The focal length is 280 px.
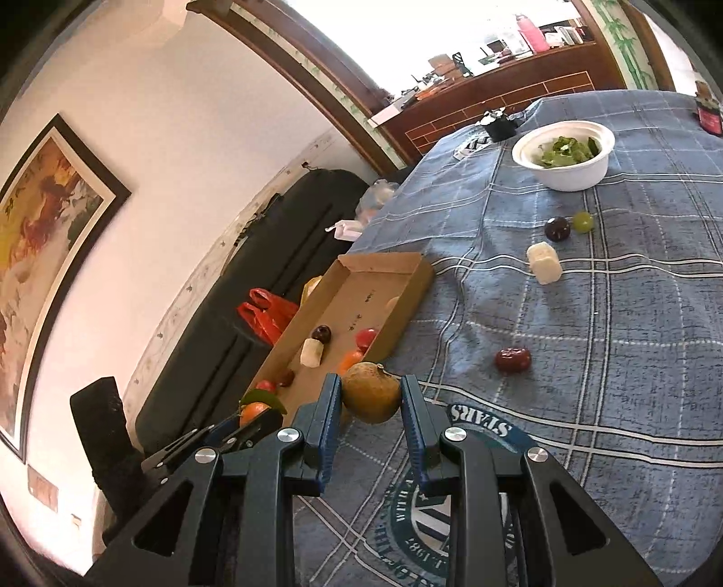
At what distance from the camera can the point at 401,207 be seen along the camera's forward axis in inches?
20.76

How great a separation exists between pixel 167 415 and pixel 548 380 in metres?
1.43

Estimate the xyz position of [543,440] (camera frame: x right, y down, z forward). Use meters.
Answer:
(0.122, 0.090, 0.151)

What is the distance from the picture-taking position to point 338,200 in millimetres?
1387

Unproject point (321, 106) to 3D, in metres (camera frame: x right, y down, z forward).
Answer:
(-0.283, -1.217, 1.316)

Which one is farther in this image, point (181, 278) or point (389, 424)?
point (181, 278)

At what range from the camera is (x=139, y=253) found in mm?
1051

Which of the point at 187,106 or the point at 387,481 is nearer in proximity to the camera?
the point at 387,481

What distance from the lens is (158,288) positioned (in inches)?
44.55

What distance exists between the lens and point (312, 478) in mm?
64

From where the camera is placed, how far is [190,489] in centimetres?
5.2

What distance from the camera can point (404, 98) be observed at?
3.420 ft

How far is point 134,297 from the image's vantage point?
1052mm

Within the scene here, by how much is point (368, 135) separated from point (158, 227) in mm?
1351

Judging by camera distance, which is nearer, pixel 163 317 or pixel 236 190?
pixel 163 317

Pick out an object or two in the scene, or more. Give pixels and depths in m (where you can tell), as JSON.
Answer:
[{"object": "white chunk", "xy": [544, 262], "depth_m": 0.212}, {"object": "tray", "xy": [406, 280]}, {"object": "dark plum", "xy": [557, 228], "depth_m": 0.230}, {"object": "green grape", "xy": [582, 221], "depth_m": 0.211}, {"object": "brown round fruit", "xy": [372, 392], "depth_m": 0.108}, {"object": "red date", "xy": [511, 359], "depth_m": 0.196}]

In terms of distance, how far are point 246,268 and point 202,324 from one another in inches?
13.19

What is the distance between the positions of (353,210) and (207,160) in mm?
902
